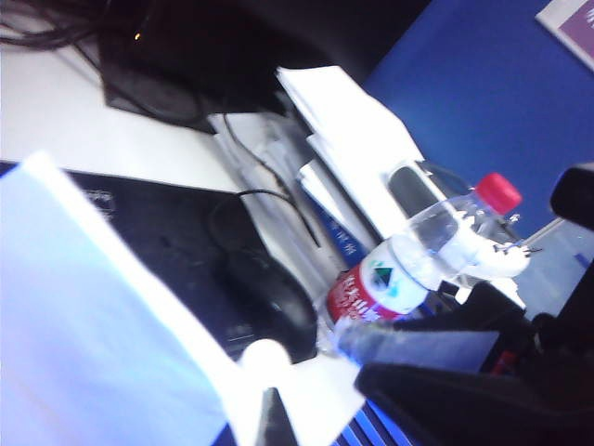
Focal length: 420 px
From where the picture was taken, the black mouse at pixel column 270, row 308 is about 0.368 m away.
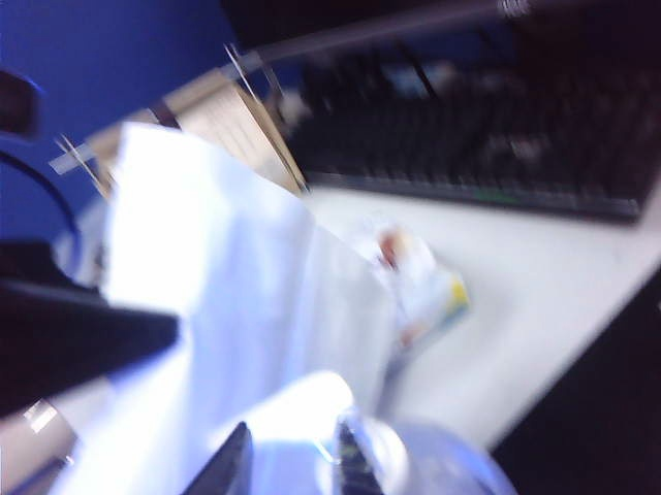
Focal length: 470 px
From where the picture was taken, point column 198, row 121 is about 0.514 m away.
